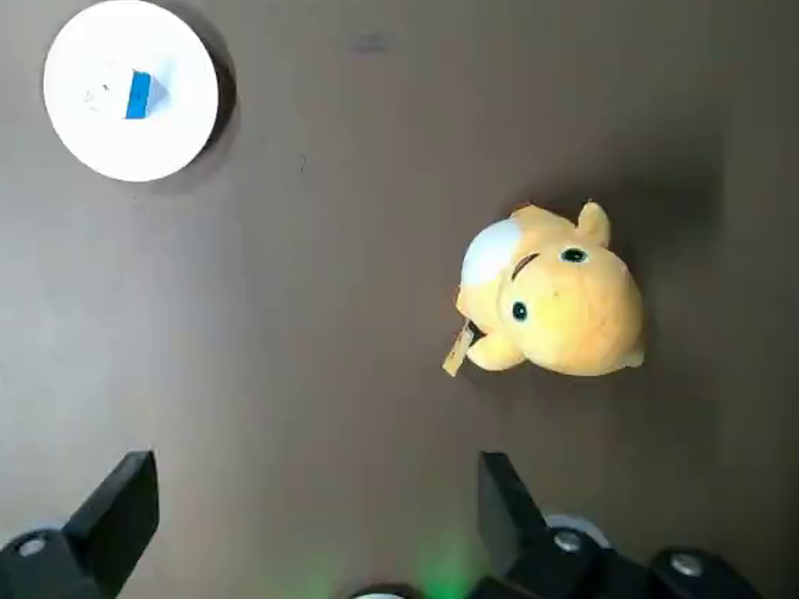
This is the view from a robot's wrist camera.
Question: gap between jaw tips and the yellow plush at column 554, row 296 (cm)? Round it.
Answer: 30

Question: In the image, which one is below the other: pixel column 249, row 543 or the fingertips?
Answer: pixel column 249, row 543

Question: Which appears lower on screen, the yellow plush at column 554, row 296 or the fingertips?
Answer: the fingertips

